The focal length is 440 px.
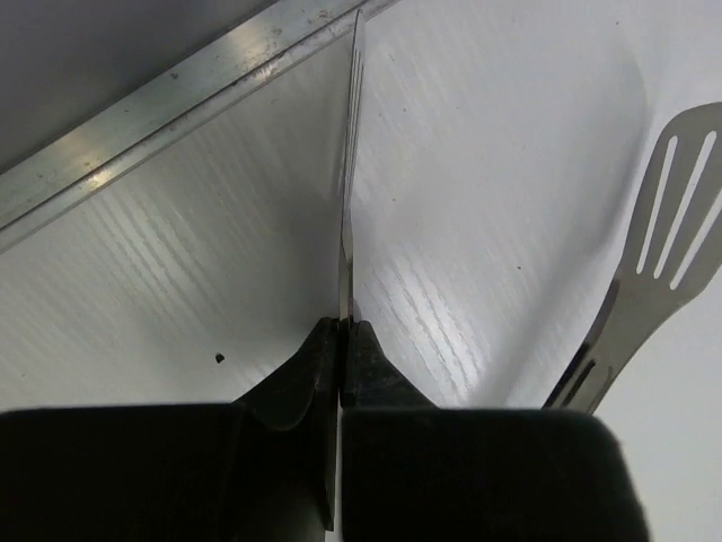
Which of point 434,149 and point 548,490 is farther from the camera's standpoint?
point 434,149

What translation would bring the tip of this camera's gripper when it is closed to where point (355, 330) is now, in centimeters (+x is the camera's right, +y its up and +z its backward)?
(0.3, 0.1, 2.2)

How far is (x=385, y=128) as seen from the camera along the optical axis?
134 millimetres

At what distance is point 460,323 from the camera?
0.514ft

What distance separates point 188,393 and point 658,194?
0.564ft

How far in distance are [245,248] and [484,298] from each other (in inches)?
3.27

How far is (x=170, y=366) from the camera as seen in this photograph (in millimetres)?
144

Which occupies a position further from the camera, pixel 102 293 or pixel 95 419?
pixel 102 293

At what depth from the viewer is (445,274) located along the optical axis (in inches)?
5.92

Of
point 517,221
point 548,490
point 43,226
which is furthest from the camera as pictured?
point 517,221

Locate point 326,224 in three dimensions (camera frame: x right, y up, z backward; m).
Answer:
(-0.012, 0.017, -0.139)

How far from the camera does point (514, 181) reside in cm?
14.5

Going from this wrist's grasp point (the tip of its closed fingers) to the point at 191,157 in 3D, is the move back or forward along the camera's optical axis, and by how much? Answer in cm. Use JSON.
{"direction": "back", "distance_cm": 2.2}

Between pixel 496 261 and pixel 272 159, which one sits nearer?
pixel 272 159

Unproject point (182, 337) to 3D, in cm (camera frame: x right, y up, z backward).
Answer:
(-5.9, -1.9, -14.2)

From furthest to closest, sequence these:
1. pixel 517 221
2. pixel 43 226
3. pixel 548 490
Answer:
pixel 517 221 → pixel 43 226 → pixel 548 490

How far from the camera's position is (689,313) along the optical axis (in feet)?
0.56

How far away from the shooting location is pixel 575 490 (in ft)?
0.10

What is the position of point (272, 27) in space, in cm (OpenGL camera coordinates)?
(-2.6, 7.0, -12.3)

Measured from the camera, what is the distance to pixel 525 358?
0.17 meters

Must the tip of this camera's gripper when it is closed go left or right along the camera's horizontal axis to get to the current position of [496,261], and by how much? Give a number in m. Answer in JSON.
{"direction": "right", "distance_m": 0.052}

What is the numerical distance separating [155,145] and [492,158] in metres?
0.10

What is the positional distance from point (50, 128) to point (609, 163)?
6.81 inches

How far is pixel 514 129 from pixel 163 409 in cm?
13.7

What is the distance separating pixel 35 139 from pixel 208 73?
0.05m

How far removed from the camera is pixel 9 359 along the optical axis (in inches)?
5.31

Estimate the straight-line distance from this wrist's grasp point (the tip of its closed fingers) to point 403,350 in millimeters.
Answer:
23
